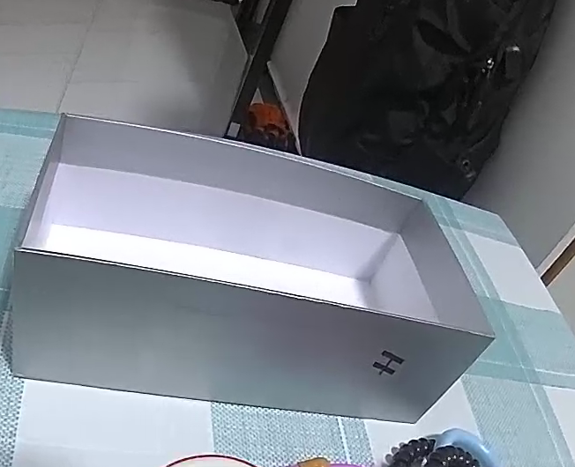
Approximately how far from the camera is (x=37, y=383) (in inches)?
7.10

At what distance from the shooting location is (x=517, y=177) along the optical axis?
579 millimetres

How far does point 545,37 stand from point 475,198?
0.22 meters

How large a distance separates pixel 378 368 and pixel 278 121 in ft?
3.61

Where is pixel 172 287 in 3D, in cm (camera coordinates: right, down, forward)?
(-3.5, 1.6, 16.4)

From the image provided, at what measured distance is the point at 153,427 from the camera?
18.6 centimetres

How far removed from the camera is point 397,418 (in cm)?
23.4

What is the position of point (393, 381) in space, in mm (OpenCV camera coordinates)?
(44, 58, 213)

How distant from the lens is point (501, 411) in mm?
272

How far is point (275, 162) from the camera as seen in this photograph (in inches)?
10.01

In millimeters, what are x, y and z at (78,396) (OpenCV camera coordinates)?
(-77, 59, 183)

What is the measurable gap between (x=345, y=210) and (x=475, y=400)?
0.12 metres

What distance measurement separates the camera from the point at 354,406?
22.2 centimetres

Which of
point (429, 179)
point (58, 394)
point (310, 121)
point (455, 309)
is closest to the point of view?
point (58, 394)

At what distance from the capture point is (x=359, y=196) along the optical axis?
27.3 centimetres

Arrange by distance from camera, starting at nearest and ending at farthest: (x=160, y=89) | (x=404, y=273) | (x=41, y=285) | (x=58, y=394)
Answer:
(x=41, y=285) → (x=58, y=394) → (x=404, y=273) → (x=160, y=89)

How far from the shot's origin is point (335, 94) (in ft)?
2.14

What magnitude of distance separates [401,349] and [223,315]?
7.1 cm

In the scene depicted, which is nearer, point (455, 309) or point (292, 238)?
point (455, 309)

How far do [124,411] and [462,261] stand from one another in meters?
0.27

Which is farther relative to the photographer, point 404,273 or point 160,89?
point 160,89

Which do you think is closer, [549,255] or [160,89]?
[549,255]

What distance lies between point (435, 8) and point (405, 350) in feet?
1.40
